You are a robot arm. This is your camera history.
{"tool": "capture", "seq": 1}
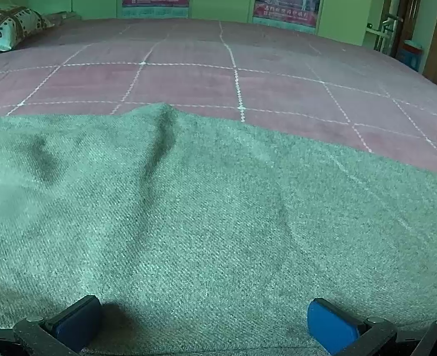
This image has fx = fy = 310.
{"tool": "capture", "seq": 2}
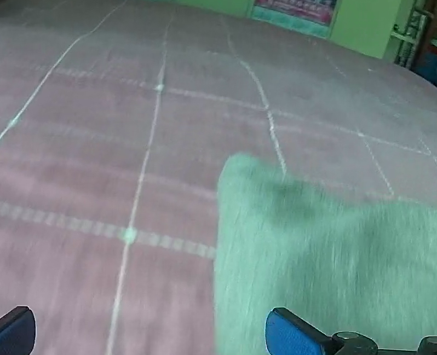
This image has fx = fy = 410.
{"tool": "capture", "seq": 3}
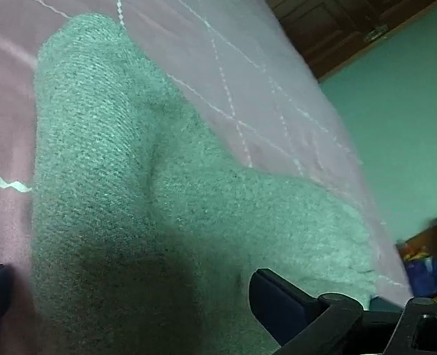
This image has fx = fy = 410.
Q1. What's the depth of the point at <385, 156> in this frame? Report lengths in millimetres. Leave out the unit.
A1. 2265

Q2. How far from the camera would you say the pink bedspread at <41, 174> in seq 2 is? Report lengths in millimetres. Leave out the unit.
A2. 303

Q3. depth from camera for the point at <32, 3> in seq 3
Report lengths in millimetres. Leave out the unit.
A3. 203

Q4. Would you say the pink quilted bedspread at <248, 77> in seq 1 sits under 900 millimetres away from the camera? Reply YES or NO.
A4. YES.

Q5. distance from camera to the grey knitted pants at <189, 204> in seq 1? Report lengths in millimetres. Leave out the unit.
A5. 193

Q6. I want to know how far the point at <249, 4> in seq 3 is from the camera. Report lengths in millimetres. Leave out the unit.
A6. 885

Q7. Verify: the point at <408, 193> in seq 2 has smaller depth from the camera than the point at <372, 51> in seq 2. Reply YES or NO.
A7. YES.

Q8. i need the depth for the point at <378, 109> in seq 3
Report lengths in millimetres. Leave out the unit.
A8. 2352

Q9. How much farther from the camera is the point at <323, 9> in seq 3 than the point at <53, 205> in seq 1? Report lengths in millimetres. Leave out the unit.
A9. 2428

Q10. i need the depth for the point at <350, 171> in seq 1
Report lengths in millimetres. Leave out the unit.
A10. 247

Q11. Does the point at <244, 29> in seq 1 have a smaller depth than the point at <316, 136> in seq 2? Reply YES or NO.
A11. NO.

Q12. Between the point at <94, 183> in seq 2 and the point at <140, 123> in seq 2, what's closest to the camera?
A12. point at <94, 183> in seq 2

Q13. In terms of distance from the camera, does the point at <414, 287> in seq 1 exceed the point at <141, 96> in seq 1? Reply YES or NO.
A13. NO.

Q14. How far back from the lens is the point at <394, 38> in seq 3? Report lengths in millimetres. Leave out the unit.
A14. 2367

